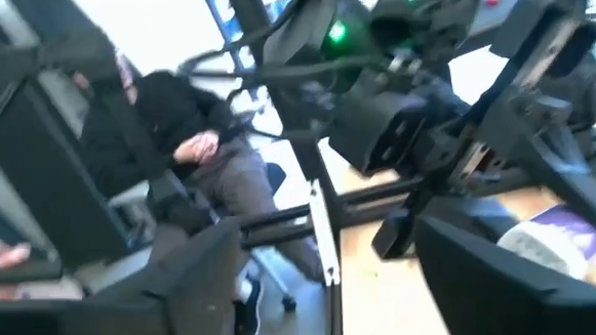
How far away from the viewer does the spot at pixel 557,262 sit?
Looks like 13.3 cm.

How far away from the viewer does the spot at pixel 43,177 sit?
Looks like 151.7 cm.

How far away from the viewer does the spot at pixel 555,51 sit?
Looks like 16.7 cm.

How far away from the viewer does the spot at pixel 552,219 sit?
Looks like 14.8 cm.

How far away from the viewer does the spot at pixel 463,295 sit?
Looks like 7.9 cm.

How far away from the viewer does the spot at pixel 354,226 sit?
Looks like 55.0 cm.

